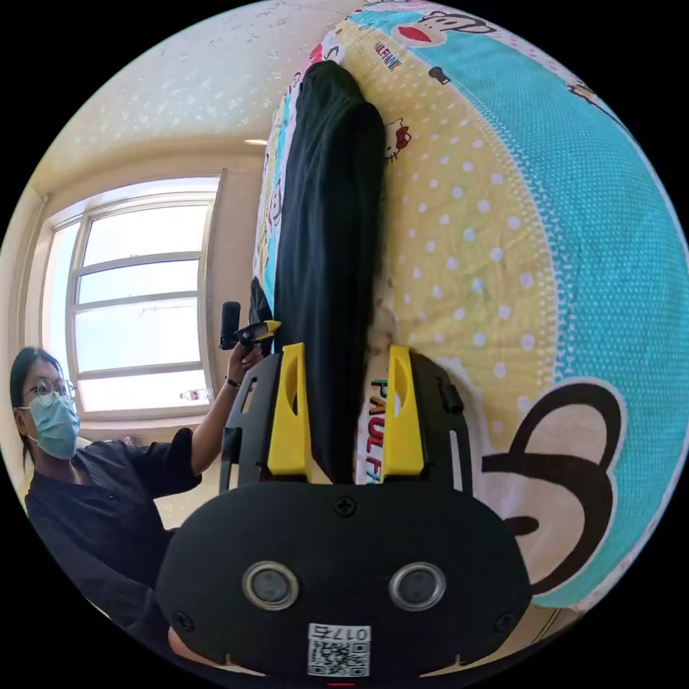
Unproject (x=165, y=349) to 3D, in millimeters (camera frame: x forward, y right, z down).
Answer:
(1203, -1364, -25)

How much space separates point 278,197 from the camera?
49.8 centimetres

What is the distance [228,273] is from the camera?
1.19 meters

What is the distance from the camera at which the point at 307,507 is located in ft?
0.15

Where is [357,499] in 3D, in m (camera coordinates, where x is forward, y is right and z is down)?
(0.047, 0.004, 0.041)

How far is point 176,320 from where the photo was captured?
4.016 feet

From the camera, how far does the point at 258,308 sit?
64.8cm

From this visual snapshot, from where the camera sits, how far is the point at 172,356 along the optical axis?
1239 mm

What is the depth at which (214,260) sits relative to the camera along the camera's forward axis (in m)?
1.13

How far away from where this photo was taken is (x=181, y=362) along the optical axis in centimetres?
127.6

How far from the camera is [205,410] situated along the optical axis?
1.38 metres
